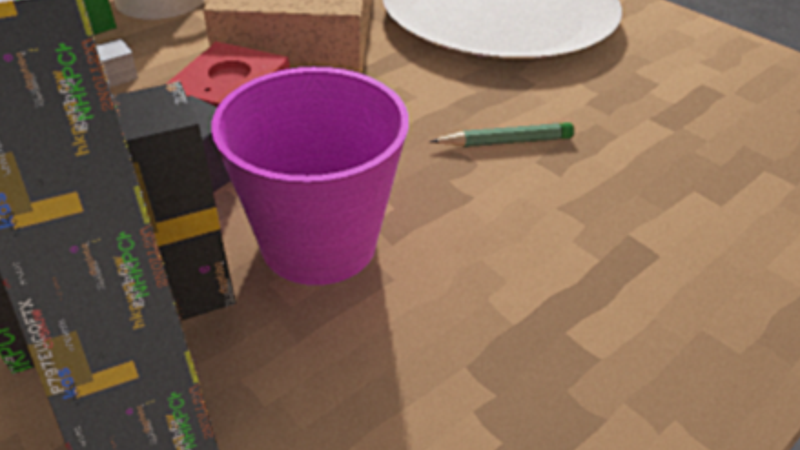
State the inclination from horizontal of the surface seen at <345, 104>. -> 80 degrees
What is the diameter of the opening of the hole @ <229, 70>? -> 2.8 cm
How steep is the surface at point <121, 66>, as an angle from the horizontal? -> 89 degrees
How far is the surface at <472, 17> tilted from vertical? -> 90 degrees
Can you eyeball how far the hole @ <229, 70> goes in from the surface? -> 0.6 cm
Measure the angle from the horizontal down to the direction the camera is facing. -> 44 degrees
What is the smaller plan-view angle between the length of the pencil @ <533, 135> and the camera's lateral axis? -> 10 degrees
